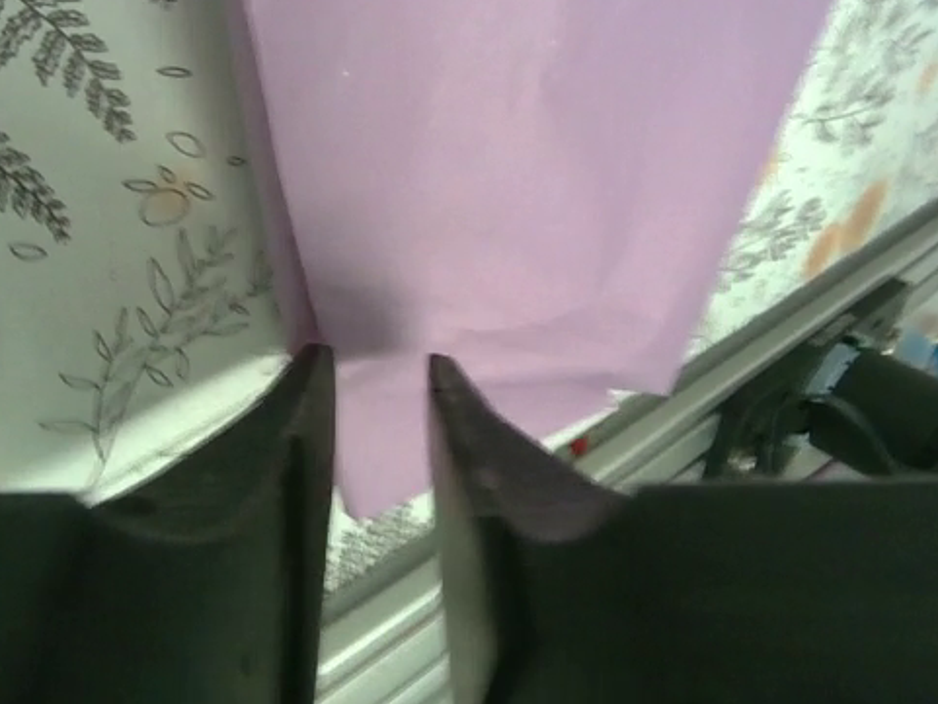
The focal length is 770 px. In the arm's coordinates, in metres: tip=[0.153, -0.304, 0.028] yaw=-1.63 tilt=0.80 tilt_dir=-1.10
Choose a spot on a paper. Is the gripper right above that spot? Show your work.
Paper: pixel (537, 53)
Spot straight below the gripper: (331, 332)
Offset right in the image: about 0.057 m
Offset up in the image: about 0.049 m
Image right, in the arm's axes = (cos(yaw), sin(yaw)) = (cos(-1.63), sin(-1.63)) = (-0.059, -0.998)
Image up, in the arm's axes = (-sin(yaw), cos(yaw)) = (0.998, -0.059)
Move = offset right * image right + offset up * image up = 0.057 * (-0.059, -0.998) + 0.049 * (0.998, -0.059) = (0.046, -0.060) m
New position = tip + move = (0.153, -0.304) + (0.046, -0.060) = (0.199, -0.364) m
Length of the move = sqrt(0.046^2 + (-0.060)^2) = 0.076 m
Lined up (within 0.02 m)? 0.076 >= 0.02, so no
